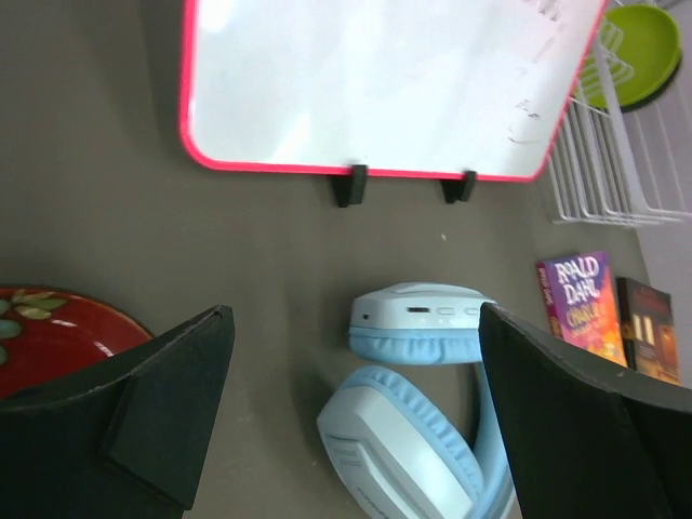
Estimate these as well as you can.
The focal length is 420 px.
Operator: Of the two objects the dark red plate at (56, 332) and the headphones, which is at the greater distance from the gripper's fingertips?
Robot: The dark red plate
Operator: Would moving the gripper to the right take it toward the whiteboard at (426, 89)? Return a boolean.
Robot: True
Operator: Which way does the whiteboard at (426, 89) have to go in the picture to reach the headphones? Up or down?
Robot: Down
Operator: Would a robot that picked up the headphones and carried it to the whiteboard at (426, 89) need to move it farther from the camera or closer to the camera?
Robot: Farther
